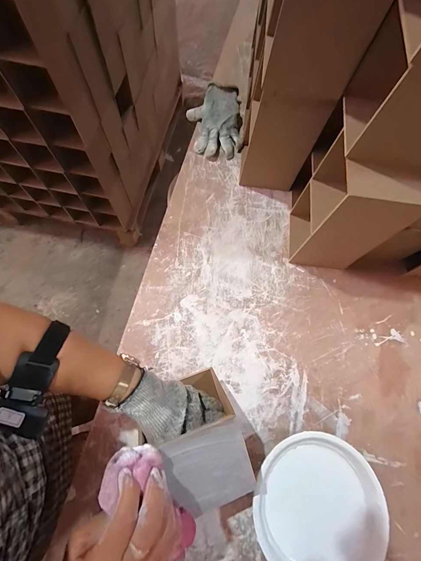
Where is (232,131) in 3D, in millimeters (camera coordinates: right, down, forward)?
(48, -329, 606)

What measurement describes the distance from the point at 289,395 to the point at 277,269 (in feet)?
0.72

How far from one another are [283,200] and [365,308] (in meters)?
0.27

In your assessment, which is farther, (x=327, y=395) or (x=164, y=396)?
(x=327, y=395)

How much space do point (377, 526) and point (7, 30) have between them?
3.557 ft

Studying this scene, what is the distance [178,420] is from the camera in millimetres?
331

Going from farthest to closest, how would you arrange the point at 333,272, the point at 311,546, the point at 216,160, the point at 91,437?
the point at 216,160 → the point at 333,272 → the point at 91,437 → the point at 311,546

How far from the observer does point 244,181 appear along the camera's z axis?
1.898ft

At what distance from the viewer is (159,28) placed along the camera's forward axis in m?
1.00

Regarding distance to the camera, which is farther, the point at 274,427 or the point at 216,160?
the point at 216,160

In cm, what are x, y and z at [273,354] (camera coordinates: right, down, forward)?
(10.9, 12.8, 48.2)

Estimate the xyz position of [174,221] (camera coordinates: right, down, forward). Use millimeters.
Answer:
(-72, -118, 551)

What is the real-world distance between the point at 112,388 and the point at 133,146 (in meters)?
1.02

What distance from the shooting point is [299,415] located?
452 mm

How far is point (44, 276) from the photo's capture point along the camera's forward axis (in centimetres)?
125.5

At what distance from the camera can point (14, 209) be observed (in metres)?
1.22

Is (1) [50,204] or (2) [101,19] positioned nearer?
(2) [101,19]

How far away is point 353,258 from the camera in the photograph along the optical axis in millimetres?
490

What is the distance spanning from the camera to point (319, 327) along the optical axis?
1.654ft

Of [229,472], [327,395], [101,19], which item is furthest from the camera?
[101,19]

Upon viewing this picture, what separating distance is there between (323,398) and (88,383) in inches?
14.47

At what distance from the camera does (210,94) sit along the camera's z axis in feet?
2.04

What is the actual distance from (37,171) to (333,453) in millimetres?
1091
